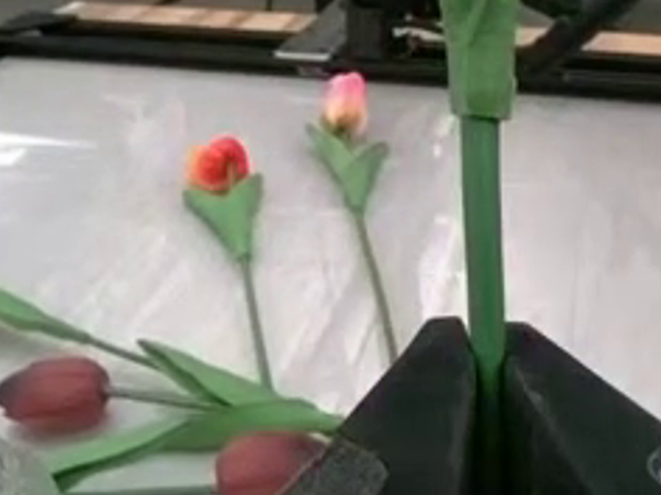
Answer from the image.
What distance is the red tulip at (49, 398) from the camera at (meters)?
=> around 0.394 m
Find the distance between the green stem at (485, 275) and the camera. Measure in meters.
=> around 0.100 m
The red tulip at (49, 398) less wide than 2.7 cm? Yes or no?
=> no
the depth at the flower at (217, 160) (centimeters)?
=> around 59.1 cm
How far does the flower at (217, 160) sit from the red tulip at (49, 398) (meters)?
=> around 0.231 m
